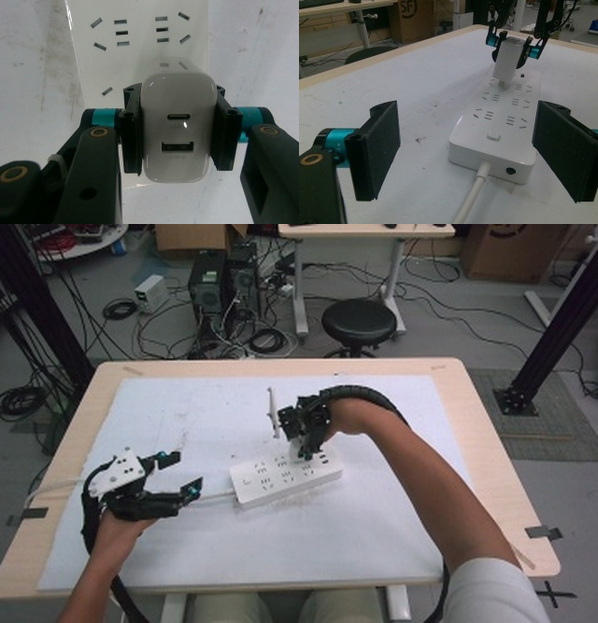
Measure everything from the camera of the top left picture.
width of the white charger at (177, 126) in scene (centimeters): 2.6
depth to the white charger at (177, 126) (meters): 0.077
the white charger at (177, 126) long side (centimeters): 4.4
